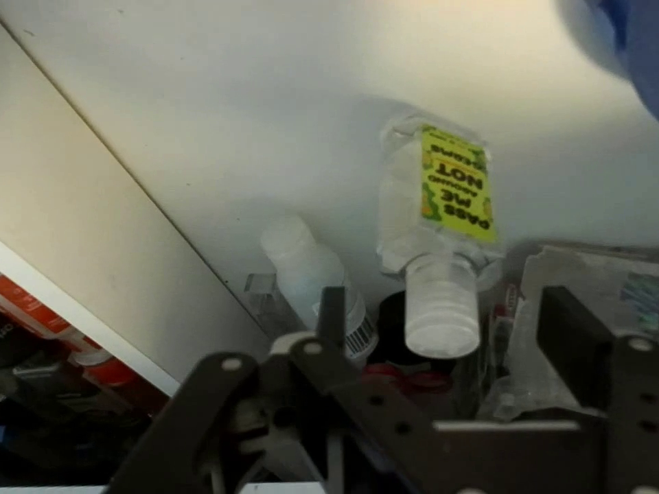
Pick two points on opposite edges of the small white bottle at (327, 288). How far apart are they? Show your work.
Physical size ≈ 3.4 cm
Edge pixels: (294, 310), (347, 275)
Size in the image = √((347 − 294)² + (310 − 275)²) = 64 px
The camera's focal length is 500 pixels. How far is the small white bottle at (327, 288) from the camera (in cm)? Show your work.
Distance = focal length × physical size / size in the image = 500 × 3.4 / 64 = 26.6 cm
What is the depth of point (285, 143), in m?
0.223
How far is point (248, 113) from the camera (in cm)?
21.3
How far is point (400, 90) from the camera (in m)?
0.199
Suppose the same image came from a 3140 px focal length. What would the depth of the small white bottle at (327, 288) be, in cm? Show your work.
Distance = focal length × physical size / size in the image = 3140 × 3.4 / 64 = 166.8 cm
